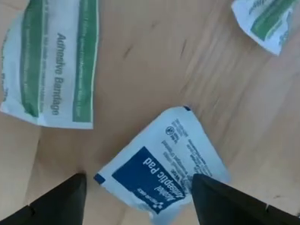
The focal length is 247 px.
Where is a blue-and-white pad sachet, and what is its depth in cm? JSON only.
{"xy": [162, 167], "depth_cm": 9.5}
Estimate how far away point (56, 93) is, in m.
0.08
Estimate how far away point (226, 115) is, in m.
0.09
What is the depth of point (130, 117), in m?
0.09
